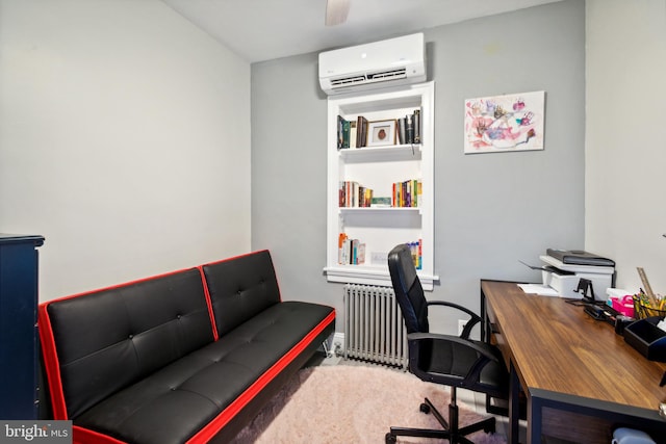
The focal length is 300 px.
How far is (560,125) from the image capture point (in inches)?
79.8

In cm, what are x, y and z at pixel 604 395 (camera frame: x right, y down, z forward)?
(73, 47, 80)

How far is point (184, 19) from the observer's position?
2201 millimetres

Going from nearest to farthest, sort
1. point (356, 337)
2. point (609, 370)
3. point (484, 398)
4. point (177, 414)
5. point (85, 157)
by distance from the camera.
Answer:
point (609, 370)
point (177, 414)
point (85, 157)
point (484, 398)
point (356, 337)

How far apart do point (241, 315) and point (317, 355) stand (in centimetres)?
82

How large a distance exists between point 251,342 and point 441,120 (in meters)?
2.10

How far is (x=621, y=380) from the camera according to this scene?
88cm

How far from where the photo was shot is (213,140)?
250cm

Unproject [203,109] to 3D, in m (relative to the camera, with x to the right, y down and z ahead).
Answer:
(-1.04, -0.90, 2.38)

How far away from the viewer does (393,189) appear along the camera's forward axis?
246 cm

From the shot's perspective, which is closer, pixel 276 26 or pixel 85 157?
pixel 85 157

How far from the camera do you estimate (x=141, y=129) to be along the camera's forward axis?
1.90m

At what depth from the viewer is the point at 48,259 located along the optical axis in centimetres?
145

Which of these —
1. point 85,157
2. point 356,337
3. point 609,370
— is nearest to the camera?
point 609,370

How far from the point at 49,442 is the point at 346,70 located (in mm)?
2619

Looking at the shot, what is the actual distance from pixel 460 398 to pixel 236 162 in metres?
2.58

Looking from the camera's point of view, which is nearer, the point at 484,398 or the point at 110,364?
the point at 110,364

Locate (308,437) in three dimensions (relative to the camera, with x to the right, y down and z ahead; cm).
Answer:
(-14, 119, 165)

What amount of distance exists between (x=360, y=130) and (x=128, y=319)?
2.07m

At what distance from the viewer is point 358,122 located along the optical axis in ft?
8.27

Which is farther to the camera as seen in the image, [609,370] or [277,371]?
[277,371]

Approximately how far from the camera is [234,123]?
2.72 m

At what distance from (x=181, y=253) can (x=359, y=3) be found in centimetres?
216
